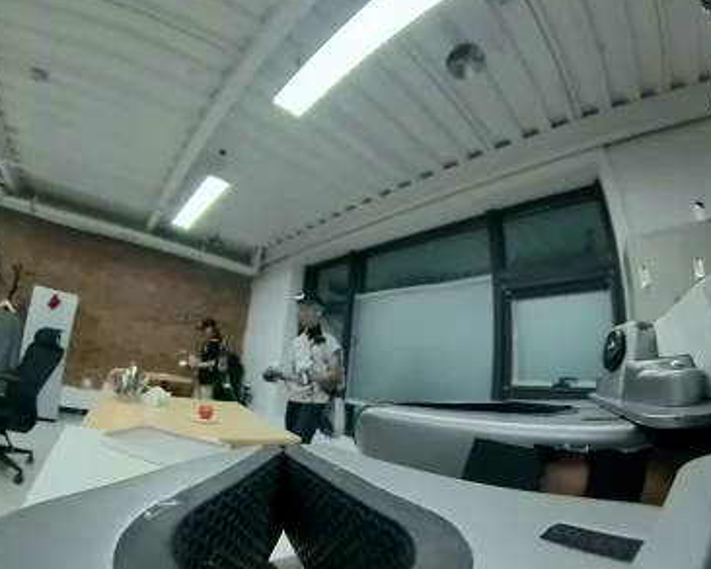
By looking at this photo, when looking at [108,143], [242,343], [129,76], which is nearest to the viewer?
[129,76]

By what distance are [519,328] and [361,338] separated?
5.334 ft

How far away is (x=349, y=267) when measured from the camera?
366.0 cm

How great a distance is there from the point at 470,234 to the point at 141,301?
4.09 m

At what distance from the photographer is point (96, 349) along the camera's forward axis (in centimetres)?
278.0

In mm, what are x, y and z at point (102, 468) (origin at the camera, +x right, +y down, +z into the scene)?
(-611, 473, 484)

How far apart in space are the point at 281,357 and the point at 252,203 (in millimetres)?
1989

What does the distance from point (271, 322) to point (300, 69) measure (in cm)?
333.3

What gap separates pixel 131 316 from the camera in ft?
10.50

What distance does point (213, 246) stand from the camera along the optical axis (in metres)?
4.31

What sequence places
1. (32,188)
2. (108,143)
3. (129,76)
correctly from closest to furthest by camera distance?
(129,76)
(108,143)
(32,188)

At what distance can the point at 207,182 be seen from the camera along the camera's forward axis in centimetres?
217.7

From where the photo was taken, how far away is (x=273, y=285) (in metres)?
4.25

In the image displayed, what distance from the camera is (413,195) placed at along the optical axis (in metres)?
2.78

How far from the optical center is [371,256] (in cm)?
367.2

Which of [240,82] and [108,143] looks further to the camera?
[108,143]

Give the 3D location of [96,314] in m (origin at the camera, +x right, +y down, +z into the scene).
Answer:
(-3.289, 0.365, 2.852)

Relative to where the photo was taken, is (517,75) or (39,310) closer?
(517,75)

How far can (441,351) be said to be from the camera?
2693 mm

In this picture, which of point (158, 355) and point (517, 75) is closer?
point (517, 75)

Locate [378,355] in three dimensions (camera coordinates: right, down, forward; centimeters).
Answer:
(26.1, 74.7, 312.6)

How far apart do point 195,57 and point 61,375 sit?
10.988ft

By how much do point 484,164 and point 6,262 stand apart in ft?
17.25
